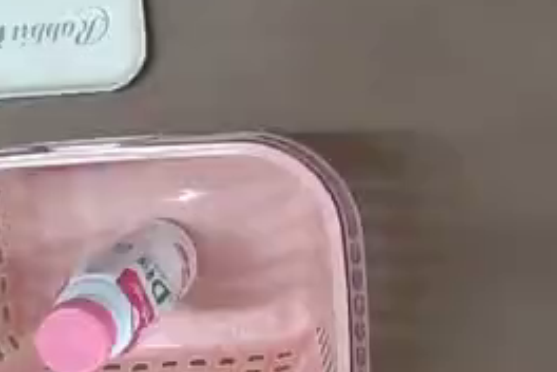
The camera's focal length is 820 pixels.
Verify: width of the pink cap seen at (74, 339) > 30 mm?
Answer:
yes
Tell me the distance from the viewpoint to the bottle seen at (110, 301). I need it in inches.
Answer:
about 17.9 in
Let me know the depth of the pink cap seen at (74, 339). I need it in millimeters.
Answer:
about 432 mm
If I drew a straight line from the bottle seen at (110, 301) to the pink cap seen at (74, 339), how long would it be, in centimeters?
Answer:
about 3.1 cm
